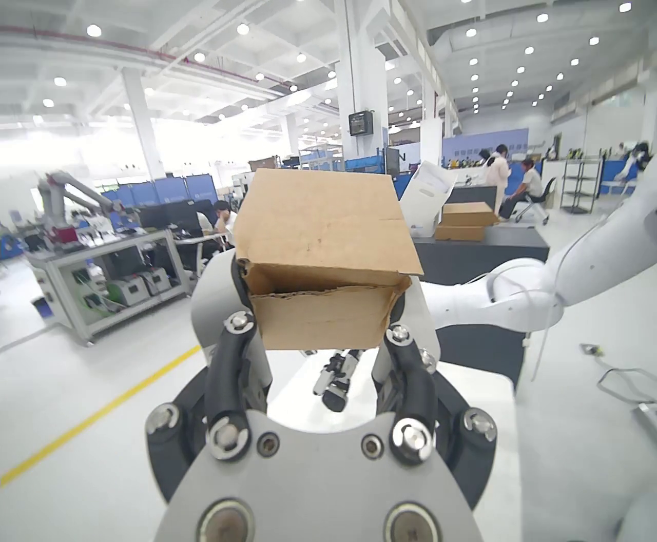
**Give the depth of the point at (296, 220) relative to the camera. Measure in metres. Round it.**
0.1

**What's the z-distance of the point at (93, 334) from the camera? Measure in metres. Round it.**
2.5

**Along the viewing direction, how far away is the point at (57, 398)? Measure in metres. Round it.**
1.7

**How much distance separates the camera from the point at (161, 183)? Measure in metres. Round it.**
5.5

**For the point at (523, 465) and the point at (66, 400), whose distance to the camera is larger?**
point at (66, 400)

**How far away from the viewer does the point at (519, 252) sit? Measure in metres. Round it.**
1.0

